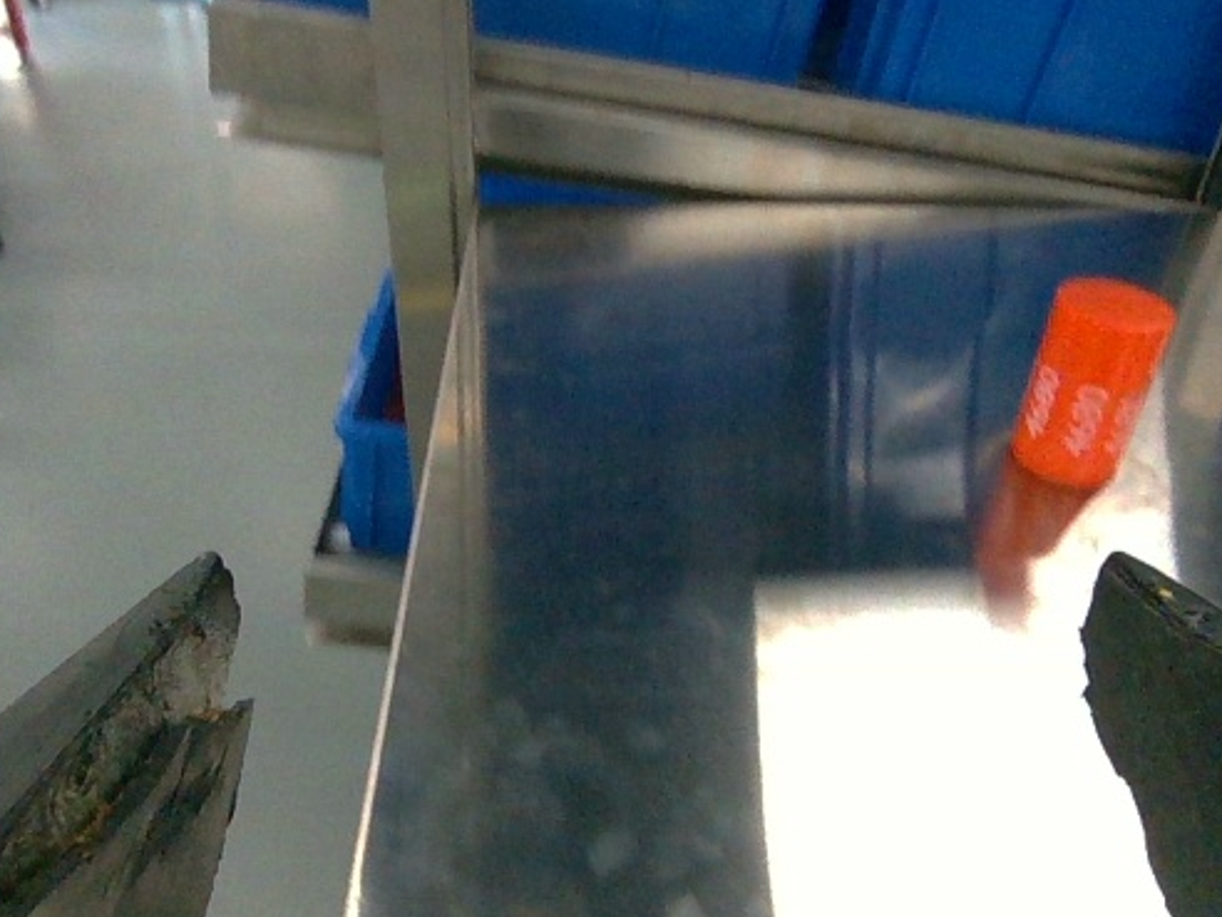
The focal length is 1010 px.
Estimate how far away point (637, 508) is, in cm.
43.5
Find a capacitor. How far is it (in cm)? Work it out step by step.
Position in the image: (1094, 381)
Edges: (1057, 482), (1123, 282)
Size in the image = sqrt((1123 - 1057)^2 + (482 - 282)^2) = 211 px
Real size ≈ 9.3 cm
Distance = focal length * real size / size in the image = 1010 * 9.3 / 211 = 44.5 cm
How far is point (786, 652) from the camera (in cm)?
36.4
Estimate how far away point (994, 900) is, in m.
0.29
